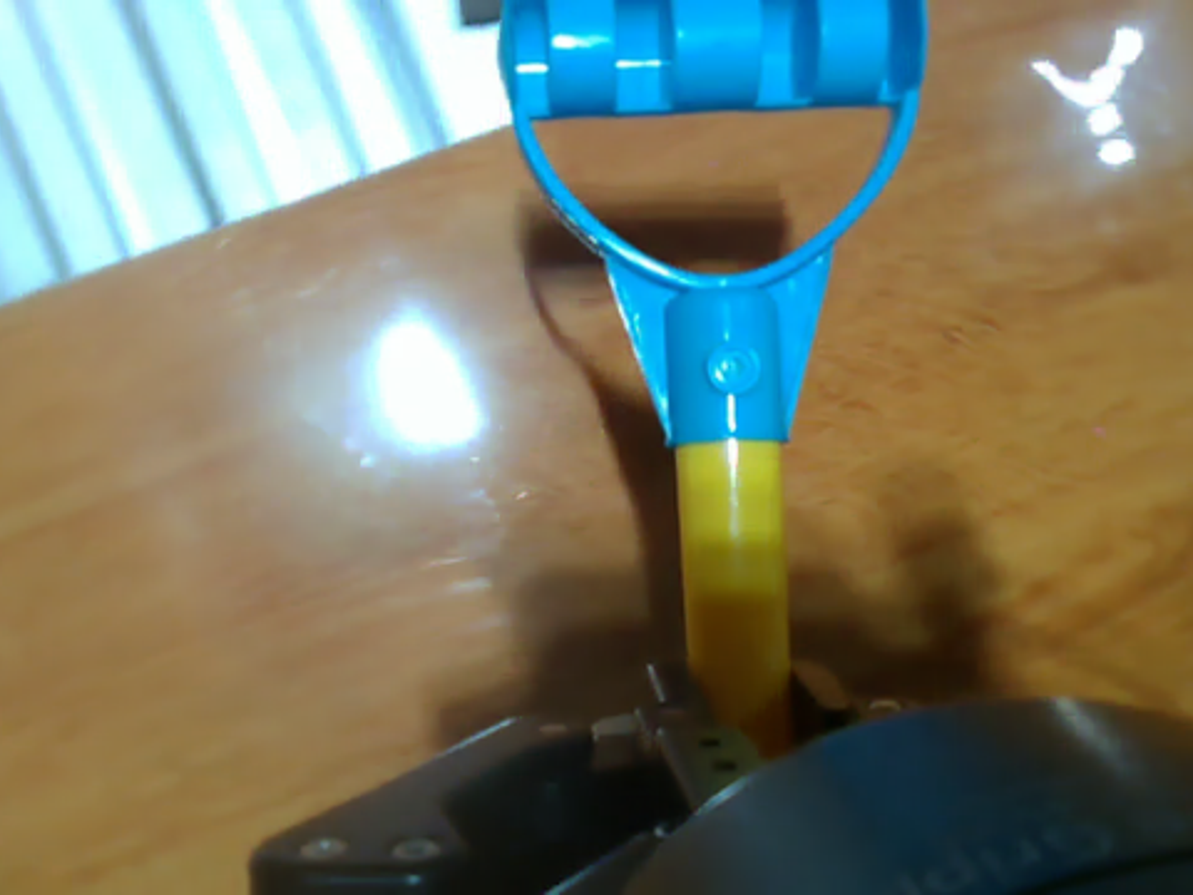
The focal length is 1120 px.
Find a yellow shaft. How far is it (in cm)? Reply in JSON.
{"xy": [729, 471], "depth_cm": 16.9}
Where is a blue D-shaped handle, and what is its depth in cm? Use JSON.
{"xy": [729, 381], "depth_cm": 16.9}
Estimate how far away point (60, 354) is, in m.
0.325
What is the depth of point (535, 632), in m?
0.334
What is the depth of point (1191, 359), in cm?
35.0
